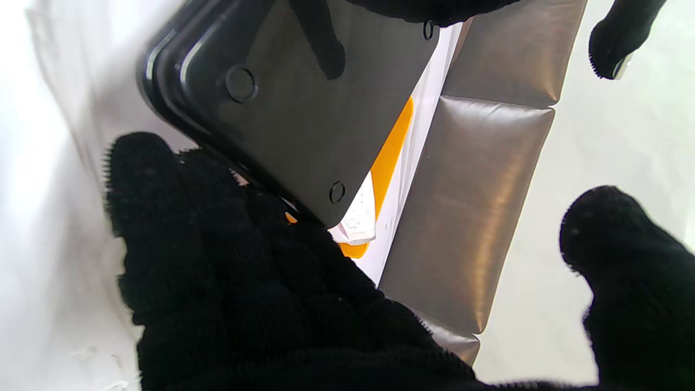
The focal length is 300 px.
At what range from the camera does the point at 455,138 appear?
537 mm

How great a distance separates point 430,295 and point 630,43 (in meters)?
0.422

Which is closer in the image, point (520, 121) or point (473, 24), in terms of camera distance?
point (520, 121)

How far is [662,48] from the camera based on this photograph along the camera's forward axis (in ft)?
1.398

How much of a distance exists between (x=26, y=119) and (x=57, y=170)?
0.023 meters

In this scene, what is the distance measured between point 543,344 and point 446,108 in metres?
0.410

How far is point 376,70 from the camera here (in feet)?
0.537

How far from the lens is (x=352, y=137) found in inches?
6.38

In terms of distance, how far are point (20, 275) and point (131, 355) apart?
8.0 cm

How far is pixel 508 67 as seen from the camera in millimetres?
528

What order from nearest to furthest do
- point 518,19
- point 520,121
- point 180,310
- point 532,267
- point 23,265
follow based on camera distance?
point 180,310 → point 23,265 → point 532,267 → point 520,121 → point 518,19

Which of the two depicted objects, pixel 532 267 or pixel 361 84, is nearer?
pixel 361 84

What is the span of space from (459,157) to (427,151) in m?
0.058

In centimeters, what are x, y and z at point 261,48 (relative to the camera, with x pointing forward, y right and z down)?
(10.8, -3.1, -5.4)

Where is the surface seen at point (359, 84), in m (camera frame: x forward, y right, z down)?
(0.156, 0.007, -0.059)

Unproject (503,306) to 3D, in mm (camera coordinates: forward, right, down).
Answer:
(436, 231, 162)

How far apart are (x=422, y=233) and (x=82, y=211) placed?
463 millimetres

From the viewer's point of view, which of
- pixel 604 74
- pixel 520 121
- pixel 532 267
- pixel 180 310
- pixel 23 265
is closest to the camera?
pixel 180 310

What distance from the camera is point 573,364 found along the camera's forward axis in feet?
1.248

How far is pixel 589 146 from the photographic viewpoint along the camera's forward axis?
1.440 feet

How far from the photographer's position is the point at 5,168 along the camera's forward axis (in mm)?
113

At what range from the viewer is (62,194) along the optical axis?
5.09 inches

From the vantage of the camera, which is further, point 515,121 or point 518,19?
point 518,19
